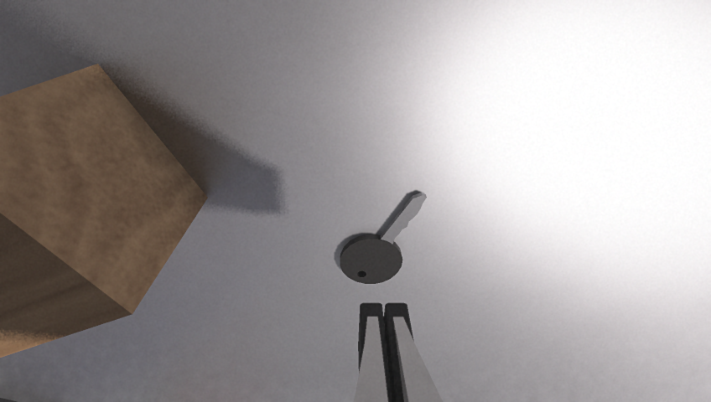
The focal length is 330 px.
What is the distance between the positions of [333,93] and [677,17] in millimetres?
99

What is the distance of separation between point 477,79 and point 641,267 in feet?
0.405

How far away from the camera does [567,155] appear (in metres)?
0.115

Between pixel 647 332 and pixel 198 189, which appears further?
pixel 647 332

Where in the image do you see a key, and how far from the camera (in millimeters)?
(379,249), 135 millimeters

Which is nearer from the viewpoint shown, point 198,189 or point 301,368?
point 198,189

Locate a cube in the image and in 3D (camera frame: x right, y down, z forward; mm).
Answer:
(82, 208), at (-65, 2, 77)

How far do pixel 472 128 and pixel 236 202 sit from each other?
0.089 meters

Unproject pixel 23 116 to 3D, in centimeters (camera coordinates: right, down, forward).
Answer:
(-7.3, -1.9, 7.2)

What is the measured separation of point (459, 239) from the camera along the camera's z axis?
13.6cm

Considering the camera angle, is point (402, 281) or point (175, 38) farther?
point (402, 281)

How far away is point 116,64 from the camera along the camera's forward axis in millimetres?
96

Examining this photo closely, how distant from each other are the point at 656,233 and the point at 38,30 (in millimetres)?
226

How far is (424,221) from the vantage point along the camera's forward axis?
13.1 centimetres

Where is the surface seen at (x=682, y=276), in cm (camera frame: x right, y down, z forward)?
(15.1, 3.5, 15.1)

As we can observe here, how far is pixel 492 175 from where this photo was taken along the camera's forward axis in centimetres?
11.9

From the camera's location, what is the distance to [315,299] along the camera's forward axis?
156 millimetres

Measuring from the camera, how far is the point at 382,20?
0.297ft

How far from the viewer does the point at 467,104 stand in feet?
0.341
